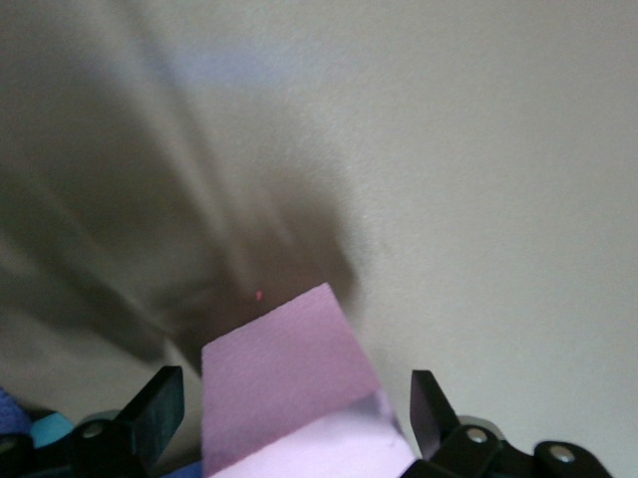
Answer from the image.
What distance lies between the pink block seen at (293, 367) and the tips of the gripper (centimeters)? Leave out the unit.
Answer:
4.3
